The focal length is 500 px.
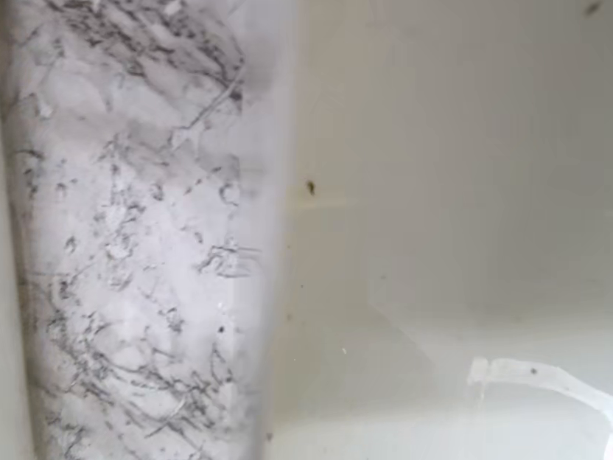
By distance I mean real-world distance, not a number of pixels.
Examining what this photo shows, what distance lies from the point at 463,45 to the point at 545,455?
3.44 inches

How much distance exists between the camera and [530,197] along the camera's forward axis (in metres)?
0.11

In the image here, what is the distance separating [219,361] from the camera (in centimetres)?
14.7

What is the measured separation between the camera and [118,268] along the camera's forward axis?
0.494 feet

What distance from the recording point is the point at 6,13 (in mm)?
137

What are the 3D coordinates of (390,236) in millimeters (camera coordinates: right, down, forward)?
(19, 1, 120)

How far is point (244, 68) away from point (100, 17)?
0.146 feet

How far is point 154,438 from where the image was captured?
0.541ft

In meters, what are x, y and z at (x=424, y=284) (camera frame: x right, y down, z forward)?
(0.026, 0.012, 0.121)

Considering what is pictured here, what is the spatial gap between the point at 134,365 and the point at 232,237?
0.06 metres

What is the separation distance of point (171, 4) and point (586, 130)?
0.310 feet

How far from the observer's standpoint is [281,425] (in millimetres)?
145

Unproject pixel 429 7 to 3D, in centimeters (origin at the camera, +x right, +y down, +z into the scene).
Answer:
(2.3, -4.1, 10.3)

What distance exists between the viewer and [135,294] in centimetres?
15.1

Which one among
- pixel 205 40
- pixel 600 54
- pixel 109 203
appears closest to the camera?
pixel 600 54

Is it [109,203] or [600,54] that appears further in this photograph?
[109,203]

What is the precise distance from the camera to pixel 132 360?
15.9 cm

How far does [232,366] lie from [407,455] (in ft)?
0.17

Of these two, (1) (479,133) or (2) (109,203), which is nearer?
(1) (479,133)

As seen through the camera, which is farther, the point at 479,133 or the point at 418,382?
the point at 418,382

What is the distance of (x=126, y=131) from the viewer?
0.14 metres

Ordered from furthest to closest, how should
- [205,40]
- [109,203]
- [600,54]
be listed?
[109,203], [205,40], [600,54]
